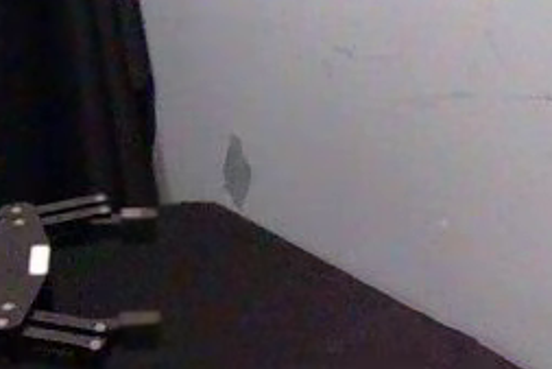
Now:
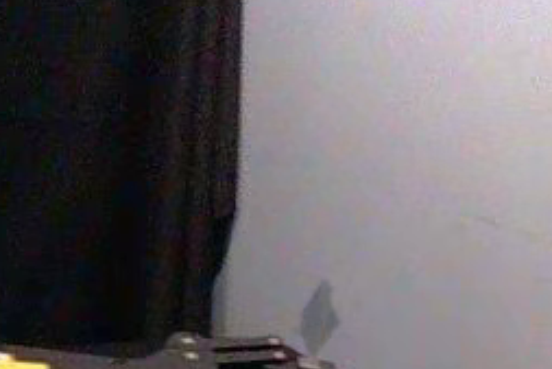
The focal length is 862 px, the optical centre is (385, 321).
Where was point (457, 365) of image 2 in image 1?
[347, 195]
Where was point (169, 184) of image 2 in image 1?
[81, 66]
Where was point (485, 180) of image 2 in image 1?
[336, 12]
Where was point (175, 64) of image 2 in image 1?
out of view
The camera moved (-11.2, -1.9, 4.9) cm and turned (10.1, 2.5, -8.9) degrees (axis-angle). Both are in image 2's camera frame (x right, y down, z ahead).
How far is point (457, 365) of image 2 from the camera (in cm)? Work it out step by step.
In image 1: (347, 195)
Lens distortion: small
Without the rotation = (347, 195) rotated by (-10.1, -2.5, 8.9) degrees = (318, 340)
Shift in x = 318 - 457 = -139 px
Pixels from centre = 318 - 385 = -67 px
Depth = (focal length * move right - pixels from centre * move ahead) / shift = (862 * (-11.2) - (-67) * 4.9) / (-139) = (-9654.4 - (-328.3)) / (-139) = -9326.1 / (-139) = 67.1 cm
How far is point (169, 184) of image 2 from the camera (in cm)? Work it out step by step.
In image 1: (81, 66)
Lens distortion: small
Without the rotation = (81, 66) rotated by (-10.1, -2.5, 8.9) degrees = (82, 176)
Shift in x = 82 - 169 = -87 px
Pixels from centre = 82 - 385 = -303 px
Depth = (focal length * move right - pixels from centre * move ahead) / shift = (862 * (-11.2) - (-303) * 4.9) / (-87) = (-9654.4 - (-1484.7)) / (-87) = -8169.7 / (-87) = 93.9 cm
